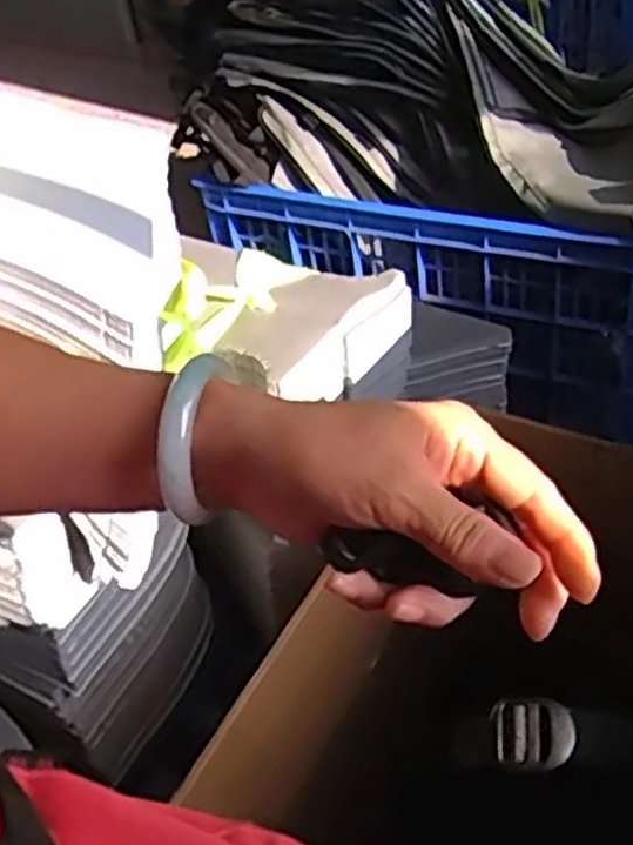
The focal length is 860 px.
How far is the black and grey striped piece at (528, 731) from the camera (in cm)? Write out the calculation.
Edges: (493, 736), (577, 736)
Real size ≈ 4.0 cm
Size in the image = 577 - 493 = 84 px
Distance = focal length · real size / size in the image = 860 · 4.0 / 84 = 41.0 cm
